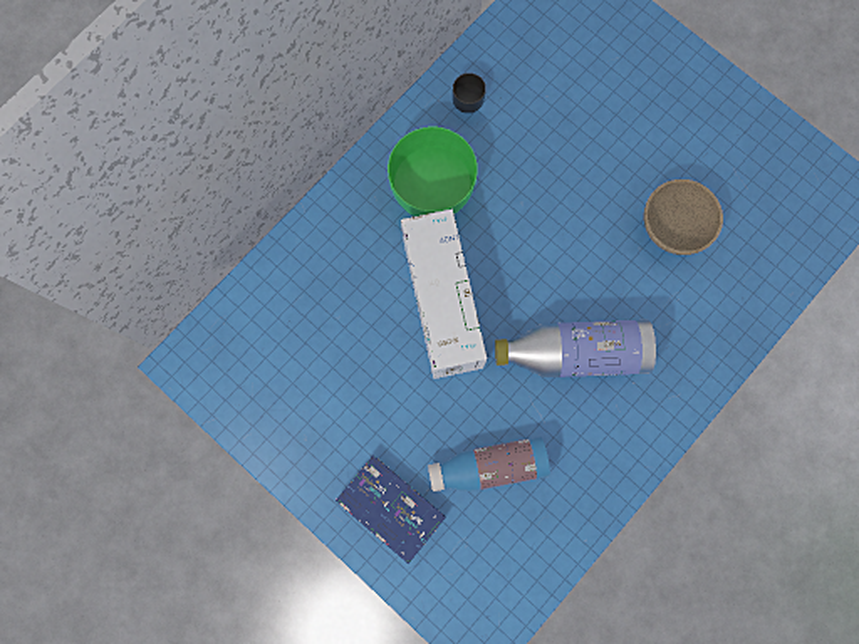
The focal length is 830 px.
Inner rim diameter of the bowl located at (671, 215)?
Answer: Roughly 0.086 meters.
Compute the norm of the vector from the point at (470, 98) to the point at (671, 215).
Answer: Roughly 0.289 meters.
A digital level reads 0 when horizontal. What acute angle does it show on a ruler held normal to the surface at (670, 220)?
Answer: Roughly 90 degrees.
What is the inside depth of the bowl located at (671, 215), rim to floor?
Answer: Roughly 0.028 meters.
